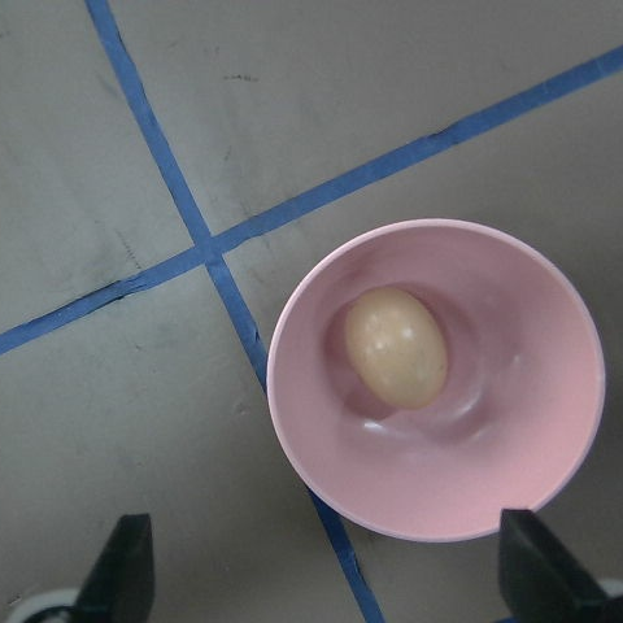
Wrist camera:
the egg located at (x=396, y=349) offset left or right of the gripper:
right 4.1 cm
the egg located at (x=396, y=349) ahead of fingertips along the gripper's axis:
10.9 cm
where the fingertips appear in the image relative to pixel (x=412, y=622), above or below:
above
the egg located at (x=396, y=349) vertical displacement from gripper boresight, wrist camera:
up 3.0 cm
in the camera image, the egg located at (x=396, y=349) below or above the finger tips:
above
